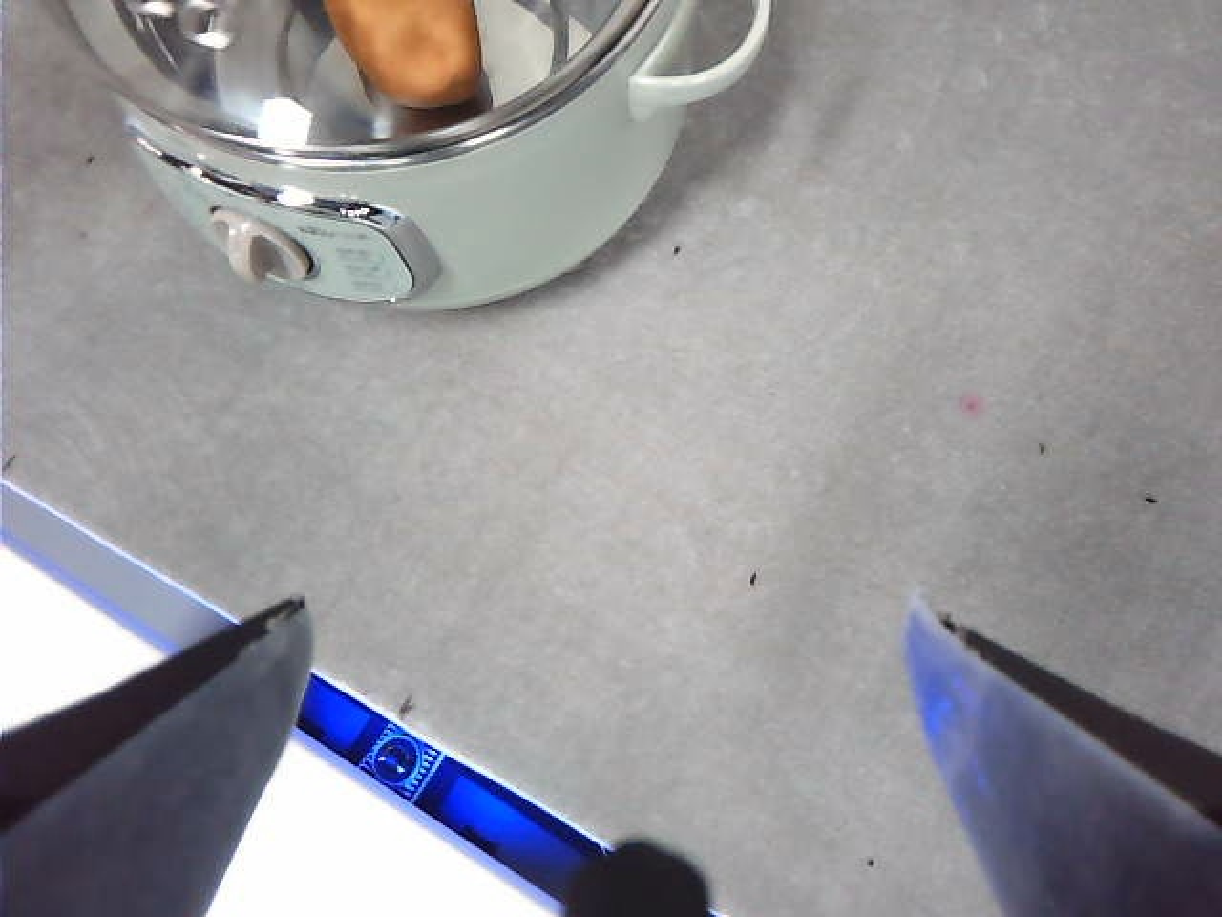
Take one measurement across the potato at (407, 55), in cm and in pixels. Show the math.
Real size ~ 5.2 cm
Edge pixels: (350, 55), (480, 55)
Size in pixels = 480 - 350 = 130 px
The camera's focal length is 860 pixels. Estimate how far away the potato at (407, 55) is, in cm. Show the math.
Depth = focal length * real size / size in pixels = 860 * 5.2 / 130 = 34.4 cm
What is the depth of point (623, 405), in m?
0.412
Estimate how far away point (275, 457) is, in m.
0.405
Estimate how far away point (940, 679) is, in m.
0.121
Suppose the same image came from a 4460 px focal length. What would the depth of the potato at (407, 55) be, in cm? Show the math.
Depth = focal length * real size / size in pixels = 4460 * 5.2 / 130 = 178.4 cm
